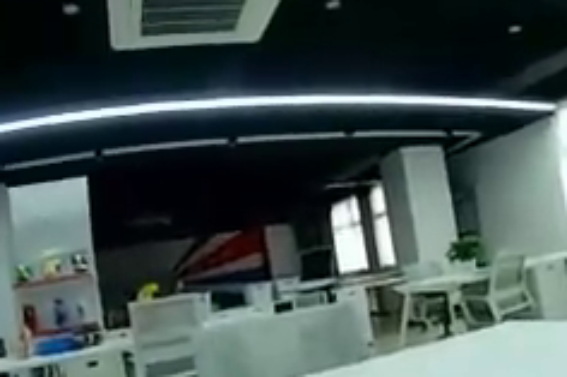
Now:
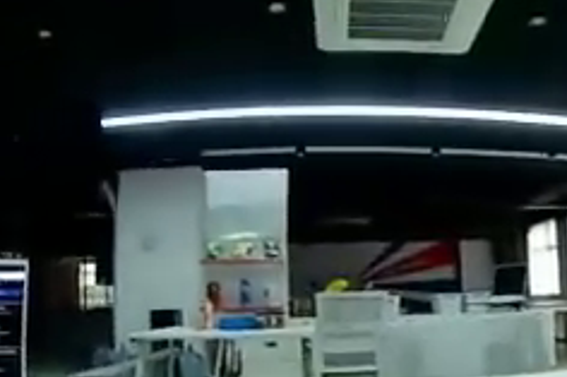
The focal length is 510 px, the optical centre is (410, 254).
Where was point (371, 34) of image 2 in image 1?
[164, 30]
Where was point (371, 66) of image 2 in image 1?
[165, 61]
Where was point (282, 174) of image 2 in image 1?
[82, 181]
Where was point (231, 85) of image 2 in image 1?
[27, 94]
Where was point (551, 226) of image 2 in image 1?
[353, 203]
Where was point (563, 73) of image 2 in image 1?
[357, 53]
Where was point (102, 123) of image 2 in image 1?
out of view
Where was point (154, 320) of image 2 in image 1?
out of view
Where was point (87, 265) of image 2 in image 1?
out of view
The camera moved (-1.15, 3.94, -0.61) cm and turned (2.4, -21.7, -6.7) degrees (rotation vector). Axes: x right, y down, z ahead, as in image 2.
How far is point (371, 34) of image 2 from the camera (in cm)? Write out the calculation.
In image 1: (164, 30)
Lens distortion: too large to triangulate
Depth by eye ≈ 275.2 cm
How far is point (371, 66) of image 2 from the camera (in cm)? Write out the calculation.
In image 1: (165, 61)
Lens distortion: too large to triangulate
Depth by eye ≈ 338.2 cm
